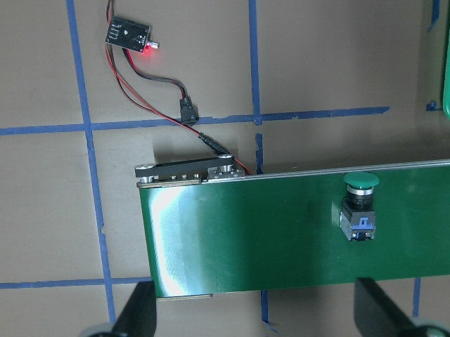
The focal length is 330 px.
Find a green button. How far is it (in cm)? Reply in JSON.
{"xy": [356, 179], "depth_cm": 38.8}
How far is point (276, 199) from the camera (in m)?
0.41
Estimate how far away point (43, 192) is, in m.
0.48
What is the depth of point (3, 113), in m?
0.46
